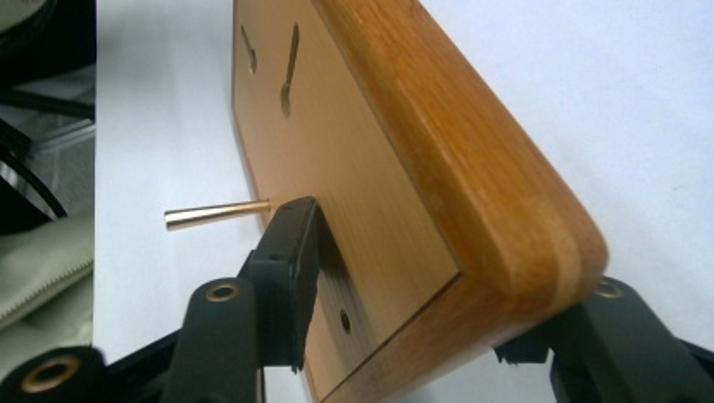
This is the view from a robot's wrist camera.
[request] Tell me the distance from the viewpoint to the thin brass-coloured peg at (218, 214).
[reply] ~17.3 centimeters
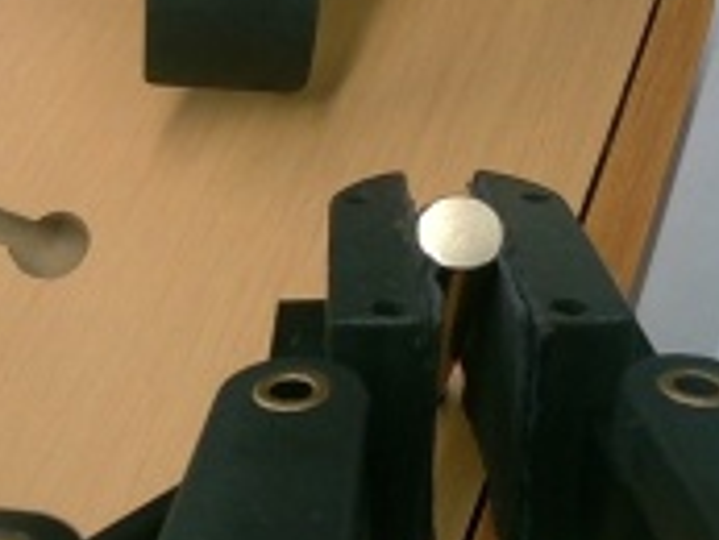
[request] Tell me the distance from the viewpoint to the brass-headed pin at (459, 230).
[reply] ~9.5 centimeters
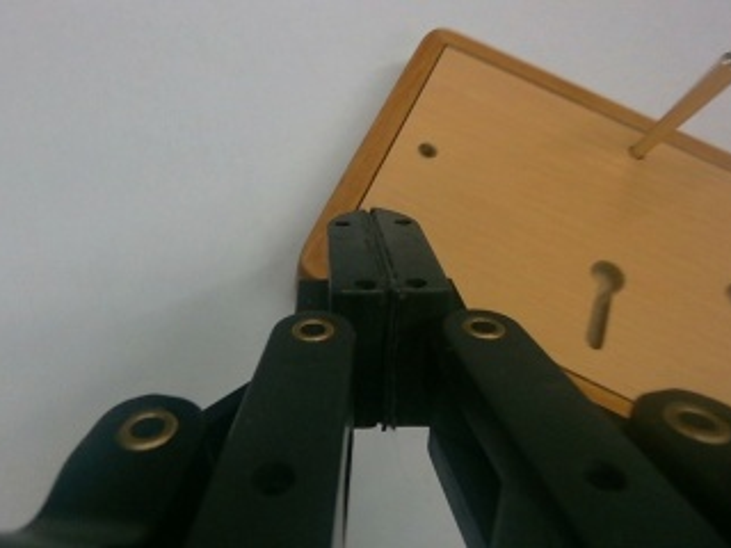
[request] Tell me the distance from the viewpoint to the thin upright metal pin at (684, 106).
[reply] ~16.2 centimeters
